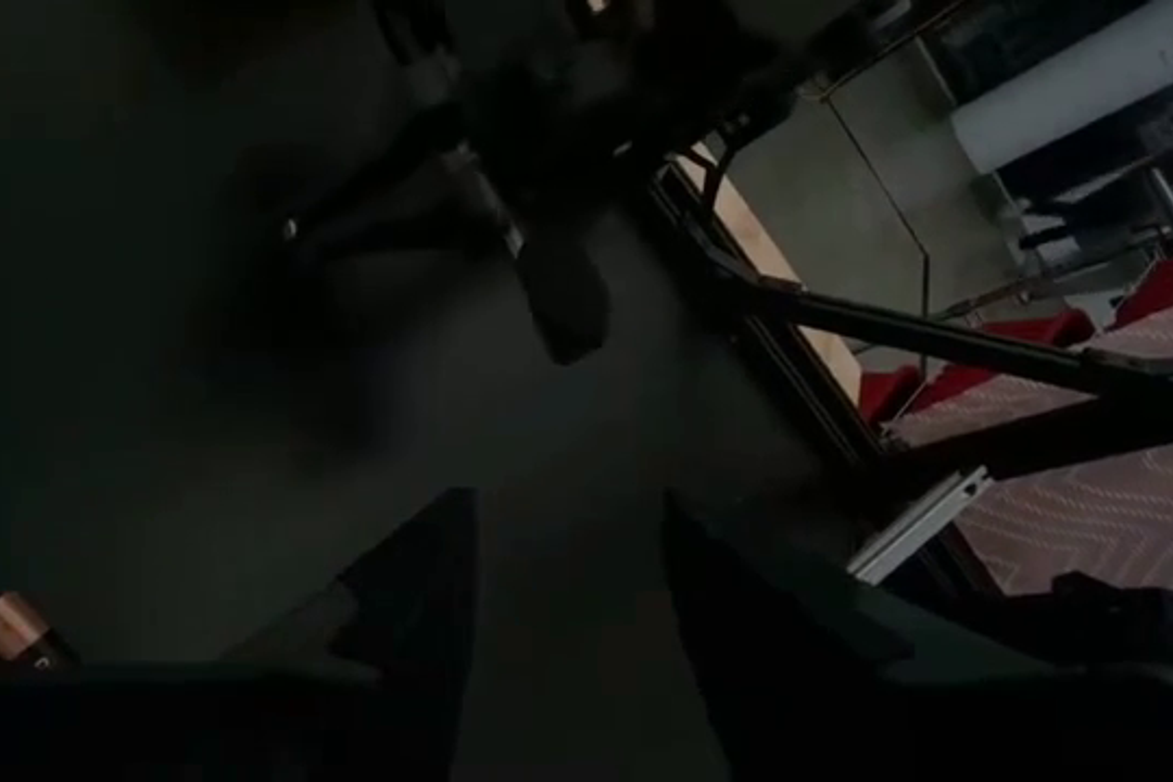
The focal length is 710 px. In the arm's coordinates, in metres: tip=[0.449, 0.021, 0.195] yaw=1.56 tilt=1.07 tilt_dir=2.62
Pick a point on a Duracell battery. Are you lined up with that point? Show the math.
Duracell battery: at (7, 622)
Spot straight below the gripper: (154, 665)
Error right in the picture ~ -0.046 m
Error up in the picture ~ 0.007 m
Picture right, in the arm's axes = (cos(yaw), sin(yaw)) = (cos(1.56), sin(1.56)) = (0.011, 1.000)
Picture up, in the arm's axes = (-sin(yaw), cos(yaw)) = (-1.000, 0.011)
Move = error right * picture right + error up * picture up = -0.046 * (0.011, 1.000) + 0.007 * (-1.000, 0.011) = (-0.008, -0.046) m
Goal = tip + move = (0.449, 0.021) + (-0.008, -0.046) = (0.441, -0.025) m
Length of the move = sqrt((-0.008)**2 + (-0.046)**2) = 0.047 m
Lined up (within 0.02 m)? 0.047 >= 0.02, so no
